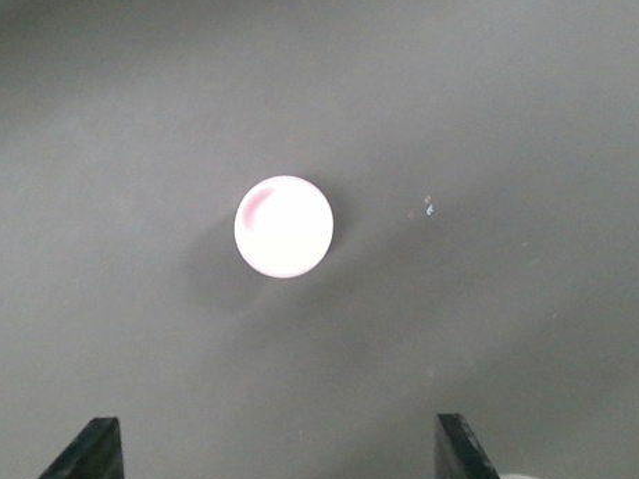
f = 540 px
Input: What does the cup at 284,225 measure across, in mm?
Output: The cup at 284,225 has a width of 78 millimeters.
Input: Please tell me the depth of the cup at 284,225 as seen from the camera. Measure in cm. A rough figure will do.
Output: The range from the camera to the cup at 284,225 is 45 centimeters.
